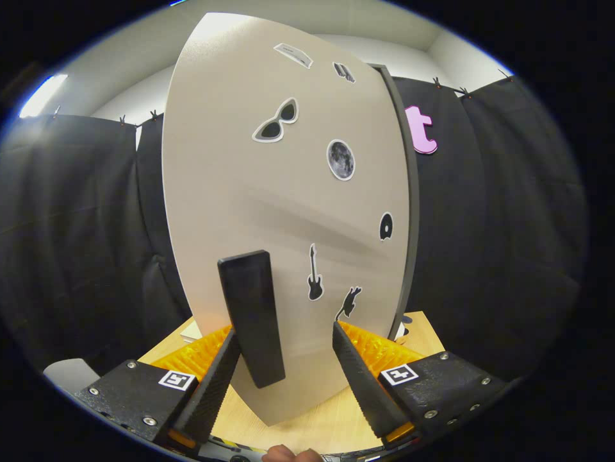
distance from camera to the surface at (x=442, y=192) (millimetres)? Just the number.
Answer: 735
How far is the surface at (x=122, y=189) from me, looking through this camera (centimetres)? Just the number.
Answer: 74.2
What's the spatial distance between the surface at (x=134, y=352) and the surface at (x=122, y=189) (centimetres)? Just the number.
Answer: 99.5
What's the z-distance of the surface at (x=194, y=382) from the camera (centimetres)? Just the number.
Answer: 5.8
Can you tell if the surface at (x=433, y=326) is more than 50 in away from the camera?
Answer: no
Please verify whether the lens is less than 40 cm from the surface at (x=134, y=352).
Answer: no
